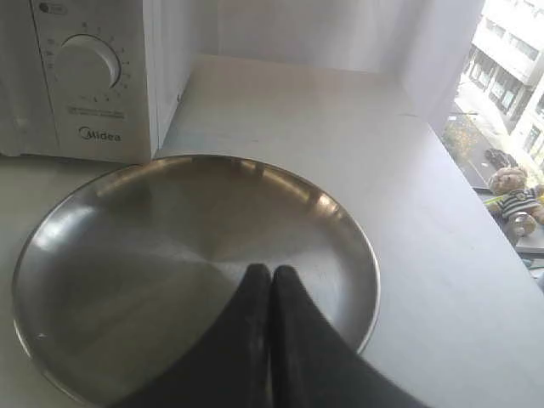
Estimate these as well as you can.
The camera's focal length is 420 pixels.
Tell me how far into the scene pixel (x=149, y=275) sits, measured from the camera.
From the lens, pixel (x=149, y=275) is about 29.3 centimetres away.
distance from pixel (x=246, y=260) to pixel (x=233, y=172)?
Pixel (x=246, y=260) and pixel (x=233, y=172) sit about 9.8 centimetres from each other.
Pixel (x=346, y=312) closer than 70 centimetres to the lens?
Yes
